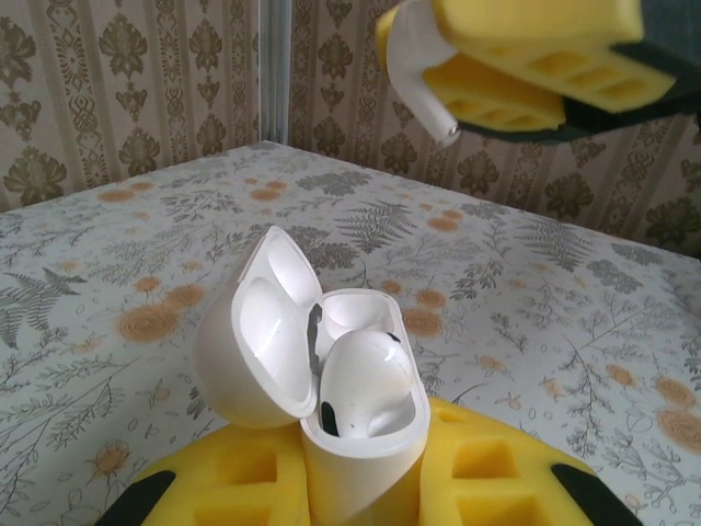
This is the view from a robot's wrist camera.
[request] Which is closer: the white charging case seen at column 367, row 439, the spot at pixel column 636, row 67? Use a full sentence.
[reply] Comparing the white charging case seen at column 367, row 439 and the spot at pixel column 636, row 67, the smaller distance from the camera belongs to the white charging case seen at column 367, row 439.
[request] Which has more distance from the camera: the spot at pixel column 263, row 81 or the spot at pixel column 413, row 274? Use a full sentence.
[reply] When the spot at pixel column 413, row 274 and the spot at pixel column 263, row 81 are compared by camera distance, the farther is the spot at pixel column 263, row 81.
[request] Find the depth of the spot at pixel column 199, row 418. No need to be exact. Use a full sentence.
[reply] The spot at pixel column 199, row 418 appears at a camera distance of 26 centimeters.
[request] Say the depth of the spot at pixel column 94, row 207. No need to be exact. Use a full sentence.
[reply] The spot at pixel column 94, row 207 lies at roughly 49 centimeters from the camera.
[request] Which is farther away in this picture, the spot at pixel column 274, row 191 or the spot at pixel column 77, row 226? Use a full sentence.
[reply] Looking at the spot at pixel column 274, row 191 and the spot at pixel column 77, row 226, the one further back is the spot at pixel column 274, row 191.
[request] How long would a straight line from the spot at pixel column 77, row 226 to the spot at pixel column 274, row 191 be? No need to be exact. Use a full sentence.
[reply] The distance from the spot at pixel column 77, row 226 to the spot at pixel column 274, row 191 is 24 centimeters.
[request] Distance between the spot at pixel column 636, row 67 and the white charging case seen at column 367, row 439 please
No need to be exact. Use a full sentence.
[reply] The white charging case seen at column 367, row 439 lies at a distance from the spot at pixel column 636, row 67 of about 9 centimeters.
